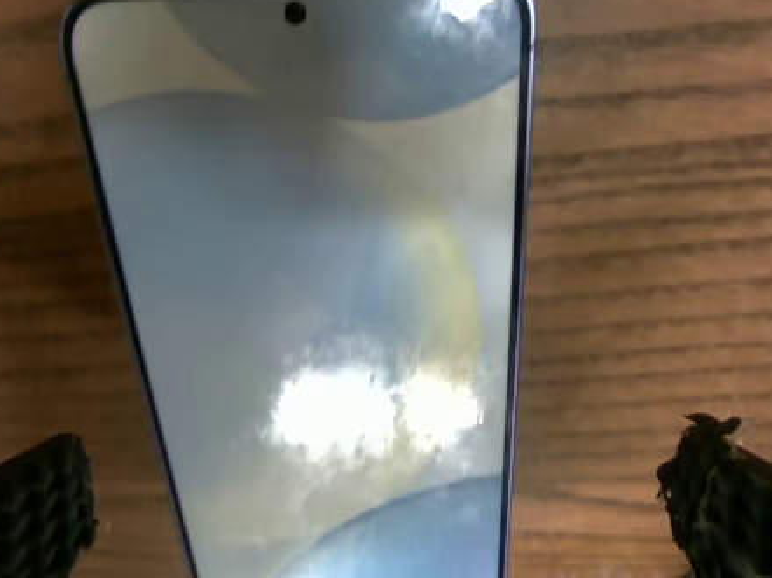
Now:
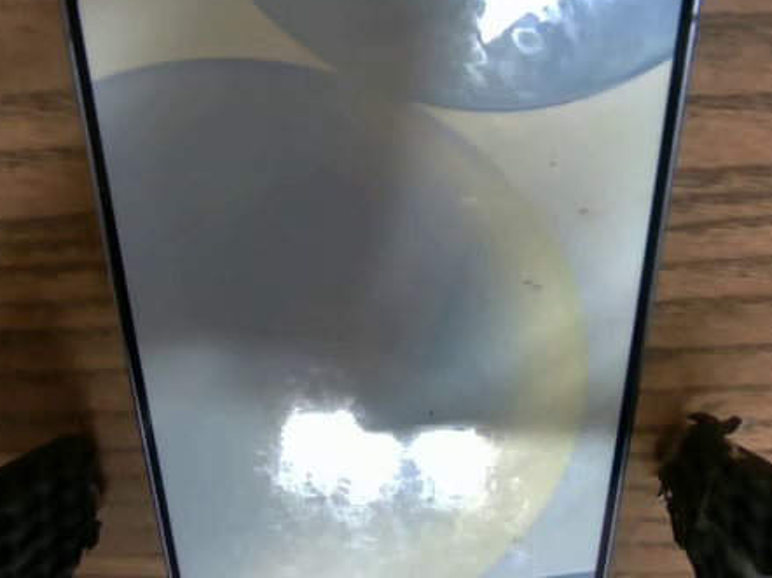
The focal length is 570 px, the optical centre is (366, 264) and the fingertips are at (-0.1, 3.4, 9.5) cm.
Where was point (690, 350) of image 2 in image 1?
[570, 297]
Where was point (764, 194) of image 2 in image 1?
[614, 172]
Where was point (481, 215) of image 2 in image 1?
[386, 203]
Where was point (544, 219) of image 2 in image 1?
[438, 199]
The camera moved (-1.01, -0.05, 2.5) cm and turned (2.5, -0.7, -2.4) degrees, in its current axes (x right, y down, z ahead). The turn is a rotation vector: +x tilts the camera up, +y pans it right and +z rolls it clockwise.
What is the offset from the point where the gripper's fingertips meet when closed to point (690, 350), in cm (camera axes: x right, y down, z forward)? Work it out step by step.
Match in image 1: (570, 297)
Lens distortion: small
Without the rotation = (570, 297) rotated by (-2.5, 0.7, 2.4) degrees = (577, 331)
Parallax in x = 577 - 690 = -113 px
Pixels from centre = 577 - 366 = 211 px
Depth = (focal length * move right - pixels from centre * move ahead) / parallax = (570 * (-1.01) - 211 * 2.5) / (-113) = (-575.7 - 527.5) / (-113) = -1103.2 / (-113) = 9.8 cm
Right of the camera = (x - centre x) * depth / focal length = (690 - 366) * 9.8 / 570 = 5.6 cm
Down from the camera = (y - centre y) * depth / focal length = (350 - 264) * 9.8 / 570 = 1.5 cm
From the fingertips = (right, down, depth) - fingertips = (5.6, 1.5, 9.8) - (-0.1, 3.4, 9.5) = (5.7, -1.9, 0.3) cm
Would the fingertips close on that exact spot? no
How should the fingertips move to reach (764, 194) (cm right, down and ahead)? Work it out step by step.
Match in image 1: (614, 172)
Lens distortion: small
Without the rotation = (614, 172) rotated by (-2.5, 0.7, 2.4) degrees = (624, 207)
Parallax in x = 624 - 764 = -140 px
Pixels from centre = 624 - 366 = 258 px
Depth = (focal length * move right - pixels from centre * move ahead) / parallax = (570 * (-1.01) - 258 * 2.5) / (-140) = (-575.7 - 645) / (-140) = -1220.7 / (-140) = 8.7 cm
Right of the camera = (x - centre x) * depth / focal length = (764 - 366) * 8.7 / 570 = 6.1 cm
Down from the camera = (y - centre y) * depth / focal length = (194 - 264) * 8.7 / 570 = -1.1 cm
From the fingertips = (right, down, depth) - fingertips = (6.1, -1.1, 8.7) - (-0.1, 3.4, 9.5) = (6.2, -4.5, -0.8) cm
Would the fingertips close on that exact spot? no
